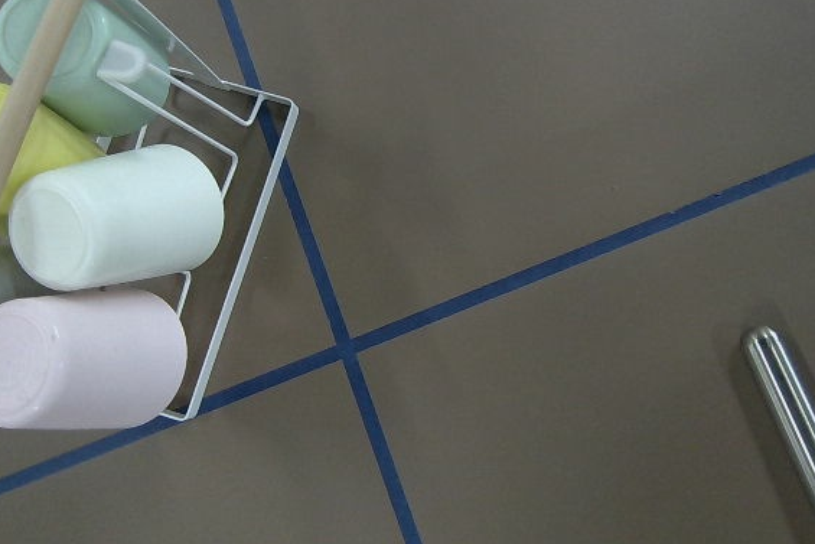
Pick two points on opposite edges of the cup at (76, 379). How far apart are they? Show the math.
Real span ≈ 6.4 cm
Edges: (74, 293), (78, 427)
Apparent span = √((78 − 74)² + (427 − 293)²) = 134 px
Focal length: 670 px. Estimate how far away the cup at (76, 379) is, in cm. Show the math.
Depth = focal length × real span ÷ apparent span = 670 × 6.4 ÷ 134 = 32.0 cm
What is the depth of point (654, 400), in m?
0.420
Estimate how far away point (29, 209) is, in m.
0.317
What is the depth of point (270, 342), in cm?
45.1
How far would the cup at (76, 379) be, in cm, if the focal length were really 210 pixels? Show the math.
Depth = focal length × real span ÷ apparent span = 210 × 6.4 ÷ 134 = 10.0 cm
